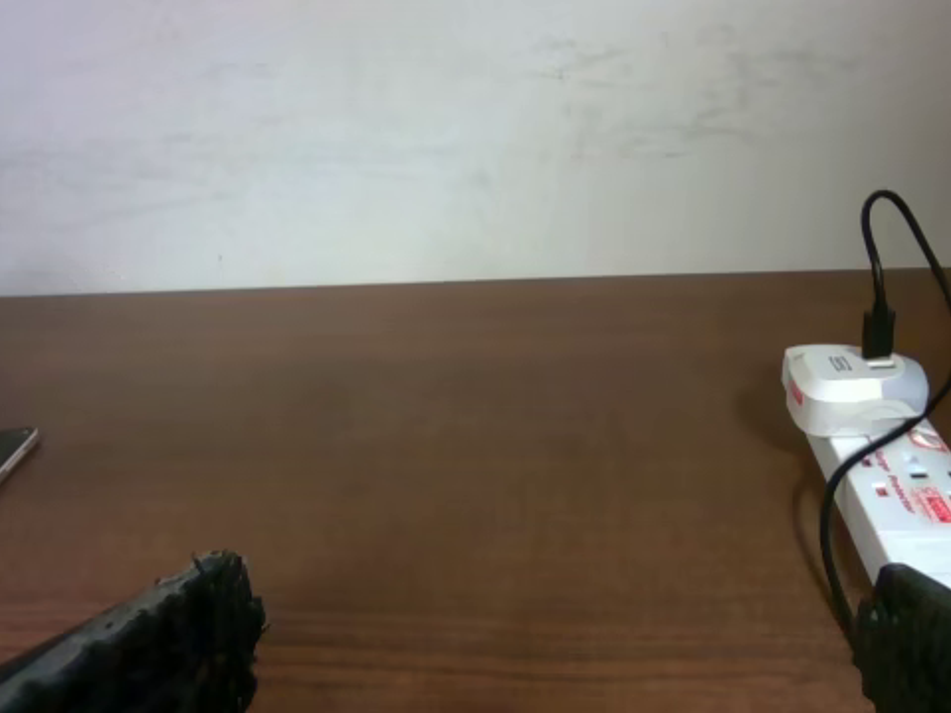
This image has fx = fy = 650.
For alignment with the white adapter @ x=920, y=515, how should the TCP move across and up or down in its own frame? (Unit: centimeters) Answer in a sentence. To center the white adapter @ x=920, y=515 on the tool axis, the gripper moves 16.4 centimeters to the right and 12.0 centimeters down.
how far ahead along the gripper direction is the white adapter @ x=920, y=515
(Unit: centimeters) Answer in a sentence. Along the tool axis, the white adapter @ x=920, y=515 sits beyond the tool tip by 16.8 centimeters.
